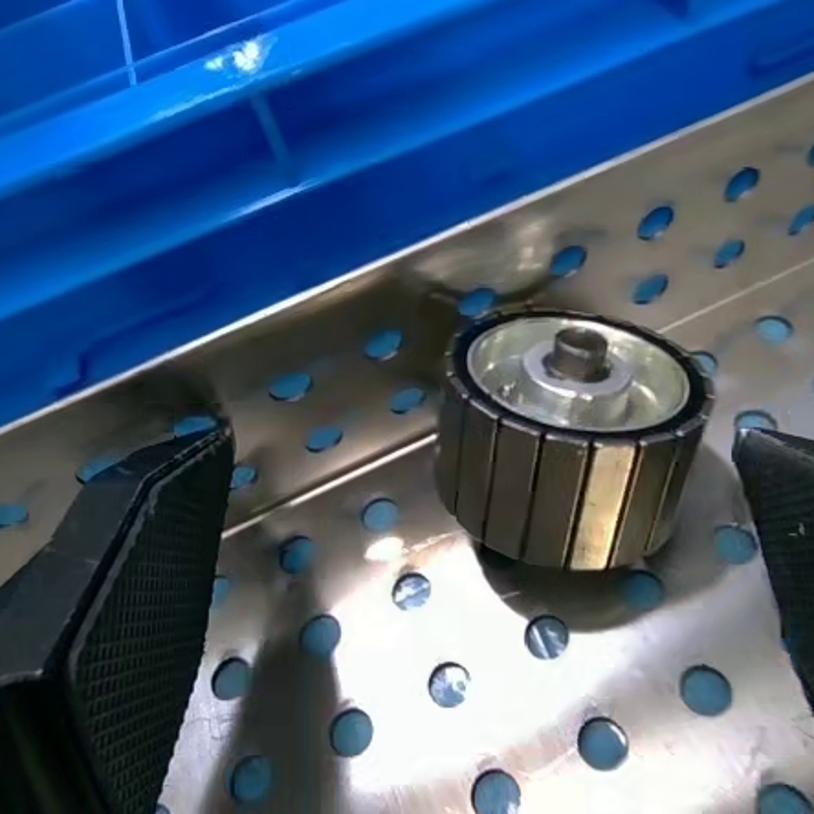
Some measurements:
breadth of the metal rollers:
3.2 cm.
depth to the metal rollers:
8.5 cm.
